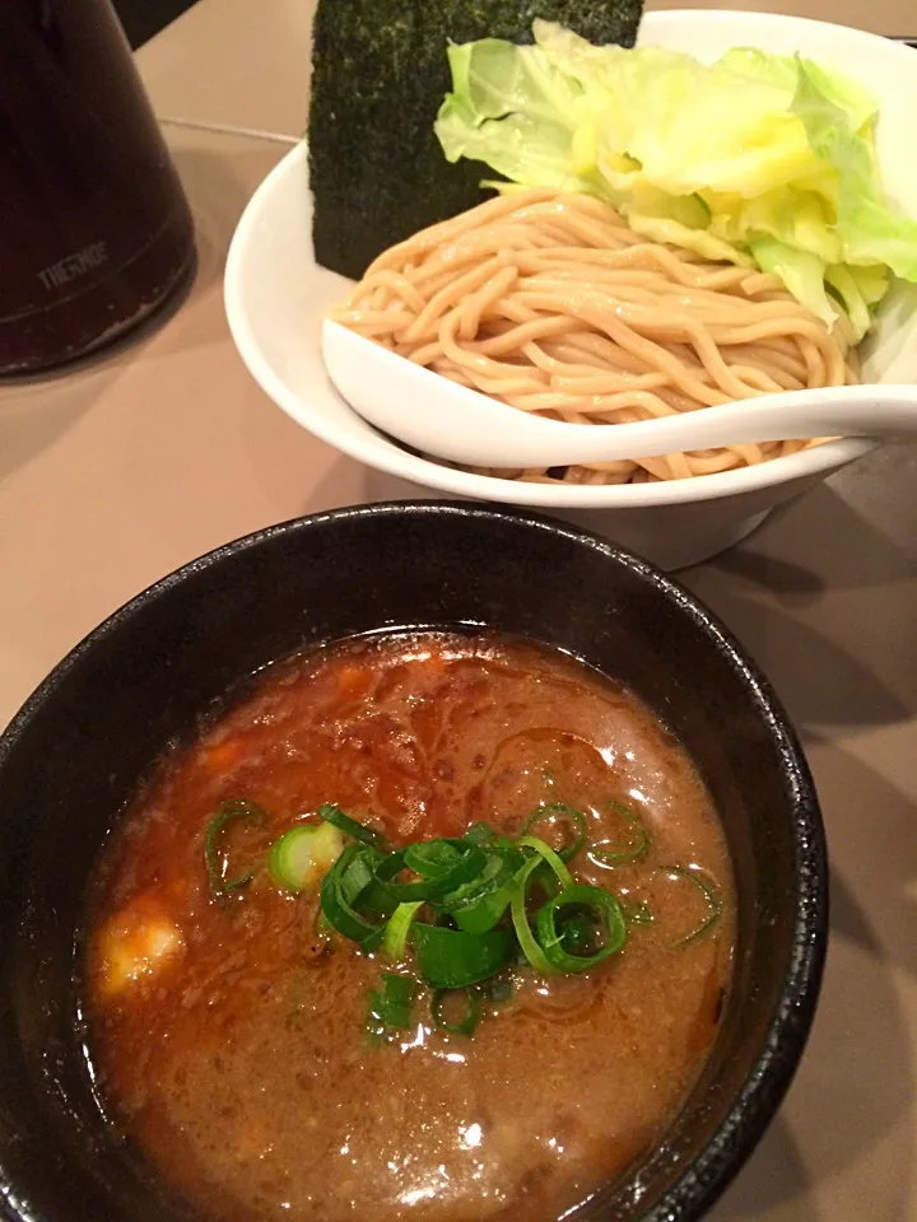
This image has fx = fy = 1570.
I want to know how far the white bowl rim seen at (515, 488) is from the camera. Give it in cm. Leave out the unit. 37.7
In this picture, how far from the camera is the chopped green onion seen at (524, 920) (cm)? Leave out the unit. 33.0
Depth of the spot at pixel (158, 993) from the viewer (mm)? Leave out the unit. 345
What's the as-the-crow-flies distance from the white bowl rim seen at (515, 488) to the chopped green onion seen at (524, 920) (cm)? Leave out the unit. 10.6
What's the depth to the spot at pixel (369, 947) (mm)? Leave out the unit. 341
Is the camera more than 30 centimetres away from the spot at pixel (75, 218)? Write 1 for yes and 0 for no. 1
